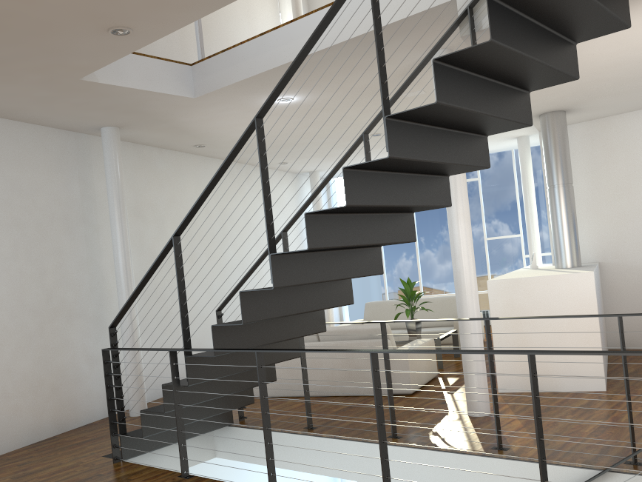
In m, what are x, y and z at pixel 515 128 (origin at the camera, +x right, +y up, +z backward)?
(0.96, 0.56, -3.25)

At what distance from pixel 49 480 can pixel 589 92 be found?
4621 millimetres

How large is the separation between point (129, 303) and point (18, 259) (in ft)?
4.67

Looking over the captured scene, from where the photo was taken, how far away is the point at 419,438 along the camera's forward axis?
3857 mm

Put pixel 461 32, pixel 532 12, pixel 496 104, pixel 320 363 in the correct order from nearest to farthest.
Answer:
pixel 532 12 < pixel 496 104 < pixel 461 32 < pixel 320 363

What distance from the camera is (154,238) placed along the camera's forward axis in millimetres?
6325

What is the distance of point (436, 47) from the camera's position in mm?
3521

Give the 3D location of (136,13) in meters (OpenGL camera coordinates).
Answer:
(-0.90, 1.11, -3.27)

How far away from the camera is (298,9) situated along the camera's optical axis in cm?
429

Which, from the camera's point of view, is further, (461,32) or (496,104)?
(461,32)

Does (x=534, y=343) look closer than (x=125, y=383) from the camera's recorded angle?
Yes

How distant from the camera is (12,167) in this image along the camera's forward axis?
4.93 metres

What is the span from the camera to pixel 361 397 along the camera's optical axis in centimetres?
519

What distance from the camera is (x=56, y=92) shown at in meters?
4.42

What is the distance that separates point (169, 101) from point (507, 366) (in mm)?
3184

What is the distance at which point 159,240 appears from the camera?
638 cm

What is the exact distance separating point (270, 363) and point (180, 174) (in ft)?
10.8

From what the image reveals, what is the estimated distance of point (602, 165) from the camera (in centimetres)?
623

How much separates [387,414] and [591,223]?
310 centimetres

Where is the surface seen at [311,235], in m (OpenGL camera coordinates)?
(-0.04, 0.03, -3.02)

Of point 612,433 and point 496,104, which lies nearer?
point 496,104

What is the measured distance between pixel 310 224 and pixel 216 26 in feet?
7.97

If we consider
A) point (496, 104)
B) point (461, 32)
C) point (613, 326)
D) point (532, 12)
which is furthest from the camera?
point (613, 326)
